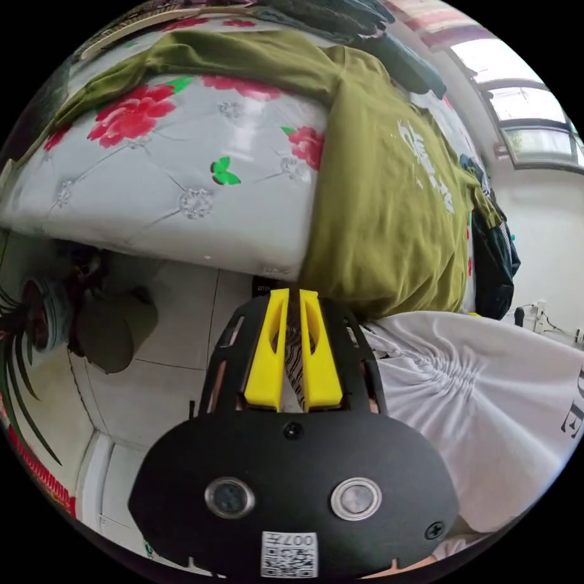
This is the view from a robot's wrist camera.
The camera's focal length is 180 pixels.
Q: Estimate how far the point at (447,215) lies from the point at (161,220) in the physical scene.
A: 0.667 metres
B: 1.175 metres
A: A
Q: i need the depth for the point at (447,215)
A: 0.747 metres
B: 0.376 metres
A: B
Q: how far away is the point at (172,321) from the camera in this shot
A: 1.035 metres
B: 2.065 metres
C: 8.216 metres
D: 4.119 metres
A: A
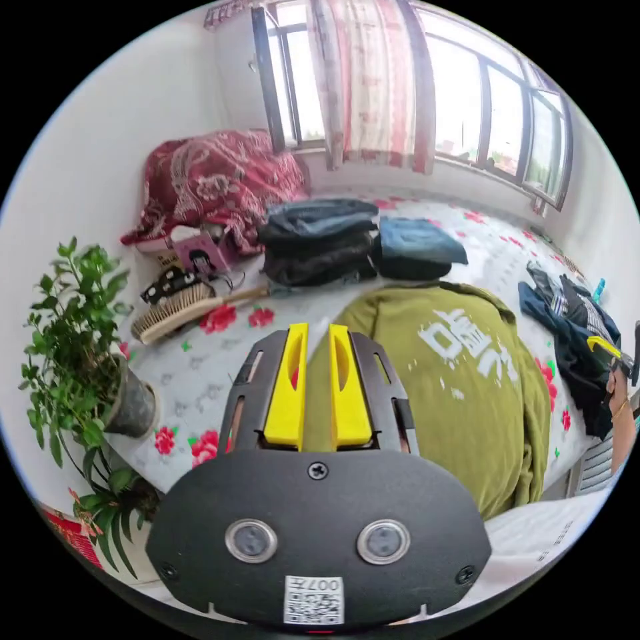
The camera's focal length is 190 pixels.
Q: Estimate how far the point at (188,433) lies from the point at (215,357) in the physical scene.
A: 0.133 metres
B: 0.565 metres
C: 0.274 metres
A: C
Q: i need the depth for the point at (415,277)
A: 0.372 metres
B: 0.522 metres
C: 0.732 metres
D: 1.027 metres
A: C
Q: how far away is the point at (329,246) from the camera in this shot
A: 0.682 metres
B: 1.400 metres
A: A
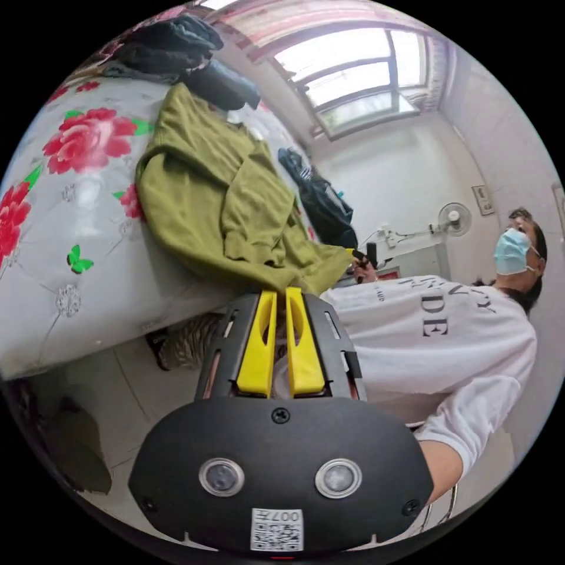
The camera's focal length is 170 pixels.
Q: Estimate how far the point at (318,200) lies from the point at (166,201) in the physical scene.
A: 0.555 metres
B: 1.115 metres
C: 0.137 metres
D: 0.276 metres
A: B
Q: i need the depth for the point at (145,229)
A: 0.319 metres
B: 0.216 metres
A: B
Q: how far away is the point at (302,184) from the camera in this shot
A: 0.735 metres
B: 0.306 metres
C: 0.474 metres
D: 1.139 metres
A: D
